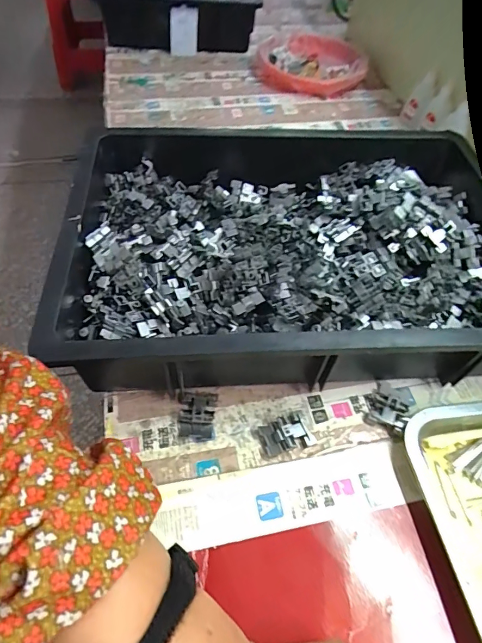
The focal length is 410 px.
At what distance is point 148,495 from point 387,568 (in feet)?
0.623

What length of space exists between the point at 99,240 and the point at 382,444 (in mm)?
322

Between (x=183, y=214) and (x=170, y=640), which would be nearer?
(x=170, y=640)

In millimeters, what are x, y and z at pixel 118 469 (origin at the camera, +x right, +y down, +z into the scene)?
(-67, 81, 224)

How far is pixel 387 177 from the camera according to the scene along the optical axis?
1.584ft

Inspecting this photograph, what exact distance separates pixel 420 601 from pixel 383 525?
51mm

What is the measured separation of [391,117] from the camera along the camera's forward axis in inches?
28.14

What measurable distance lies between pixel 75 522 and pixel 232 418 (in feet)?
0.634

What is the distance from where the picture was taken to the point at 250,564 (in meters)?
0.298

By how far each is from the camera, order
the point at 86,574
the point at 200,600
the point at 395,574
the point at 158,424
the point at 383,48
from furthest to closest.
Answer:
the point at 383,48, the point at 158,424, the point at 395,574, the point at 200,600, the point at 86,574

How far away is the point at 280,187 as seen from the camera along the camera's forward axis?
1.701ft

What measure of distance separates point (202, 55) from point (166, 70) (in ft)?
0.340

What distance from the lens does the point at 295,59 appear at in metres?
0.789

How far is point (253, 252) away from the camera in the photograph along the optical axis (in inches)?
15.66

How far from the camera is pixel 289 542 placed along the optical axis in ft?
1.001

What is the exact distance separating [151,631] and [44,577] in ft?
0.204

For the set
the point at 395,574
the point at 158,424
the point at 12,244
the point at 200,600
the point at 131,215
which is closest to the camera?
the point at 200,600

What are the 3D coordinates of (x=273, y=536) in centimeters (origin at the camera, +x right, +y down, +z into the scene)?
(2.4, 16.1, 30.6)

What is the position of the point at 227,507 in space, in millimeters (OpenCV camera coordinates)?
(-11, 145, 319)

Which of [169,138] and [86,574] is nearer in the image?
[86,574]

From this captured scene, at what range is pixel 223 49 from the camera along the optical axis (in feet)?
2.886

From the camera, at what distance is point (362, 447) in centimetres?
35.8

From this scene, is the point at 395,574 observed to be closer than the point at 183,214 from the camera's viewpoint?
Yes
